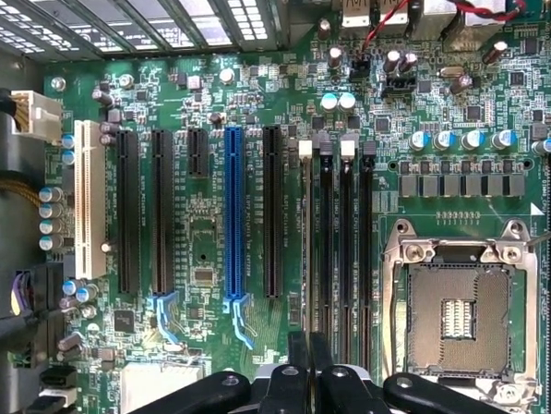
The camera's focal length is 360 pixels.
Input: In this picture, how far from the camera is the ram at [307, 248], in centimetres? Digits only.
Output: 19.0
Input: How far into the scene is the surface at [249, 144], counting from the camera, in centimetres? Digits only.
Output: 19.9
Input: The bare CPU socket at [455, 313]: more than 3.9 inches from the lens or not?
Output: yes
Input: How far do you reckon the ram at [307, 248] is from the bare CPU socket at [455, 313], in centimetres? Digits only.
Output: 8.4
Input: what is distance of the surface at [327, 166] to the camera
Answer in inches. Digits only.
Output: 7.2
